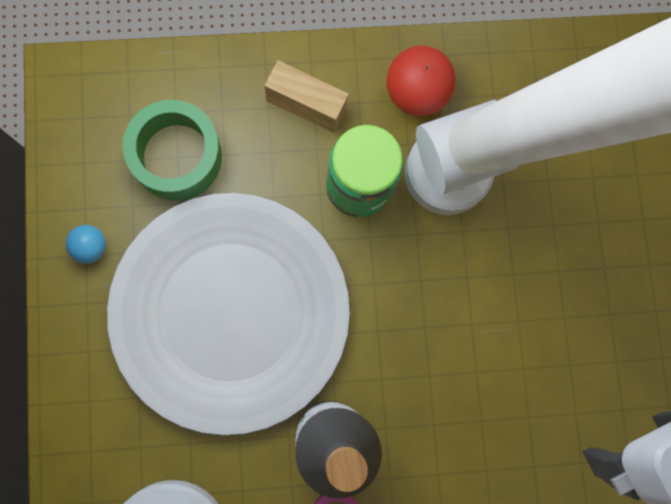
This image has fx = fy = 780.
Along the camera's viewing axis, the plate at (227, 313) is 35 inches out.
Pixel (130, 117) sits 36 inches from the camera.
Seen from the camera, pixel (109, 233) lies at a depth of 35 inches.
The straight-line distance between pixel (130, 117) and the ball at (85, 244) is 7 inches.
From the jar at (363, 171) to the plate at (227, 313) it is 9 inches.
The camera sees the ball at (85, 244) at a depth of 33 inches.
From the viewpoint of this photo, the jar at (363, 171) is 31 inches away.
